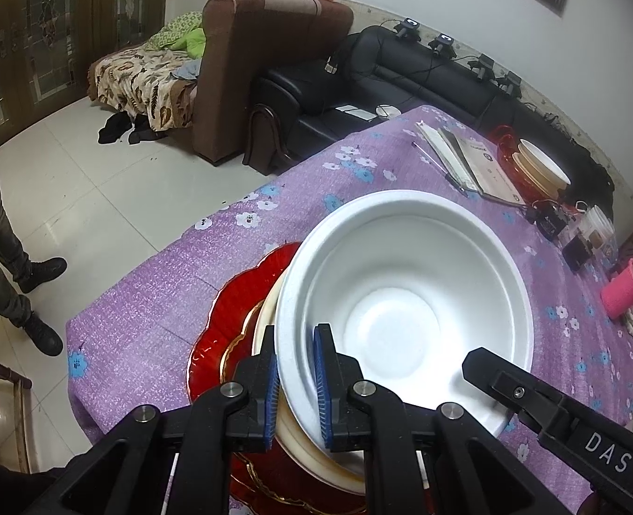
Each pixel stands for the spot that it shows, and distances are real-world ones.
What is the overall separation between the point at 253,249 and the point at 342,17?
68.72 inches

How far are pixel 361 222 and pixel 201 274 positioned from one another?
0.442ft

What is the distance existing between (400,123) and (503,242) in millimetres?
292

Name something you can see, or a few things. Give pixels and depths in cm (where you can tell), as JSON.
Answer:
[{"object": "white foam bowl", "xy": [408, 307], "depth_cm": 15.4}, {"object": "jar", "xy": [595, 228]}, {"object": "pink bottle", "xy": [627, 289]}, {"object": "cream bowl", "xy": [305, 453], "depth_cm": 9.0}, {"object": "red scalloped plate", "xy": [221, 326], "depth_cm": 14.9}]

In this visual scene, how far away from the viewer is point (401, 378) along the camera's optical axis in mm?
140

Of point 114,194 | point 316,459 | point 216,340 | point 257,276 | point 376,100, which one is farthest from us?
point 376,100

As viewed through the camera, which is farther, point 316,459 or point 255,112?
point 255,112

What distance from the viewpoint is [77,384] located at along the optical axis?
0.429 ft

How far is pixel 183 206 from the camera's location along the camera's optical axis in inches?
48.18

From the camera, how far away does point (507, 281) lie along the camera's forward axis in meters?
0.130

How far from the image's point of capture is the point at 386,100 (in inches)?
51.97

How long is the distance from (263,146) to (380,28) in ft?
3.283

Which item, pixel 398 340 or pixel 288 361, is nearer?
pixel 288 361

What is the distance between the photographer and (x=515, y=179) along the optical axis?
0.472m

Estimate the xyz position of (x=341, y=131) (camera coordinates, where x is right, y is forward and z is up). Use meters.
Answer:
(0.113, 1.162, 0.541)

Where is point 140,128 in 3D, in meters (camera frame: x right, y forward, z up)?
(-1.084, 1.427, 0.812)

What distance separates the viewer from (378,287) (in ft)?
0.501

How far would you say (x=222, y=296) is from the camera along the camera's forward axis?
0.159m
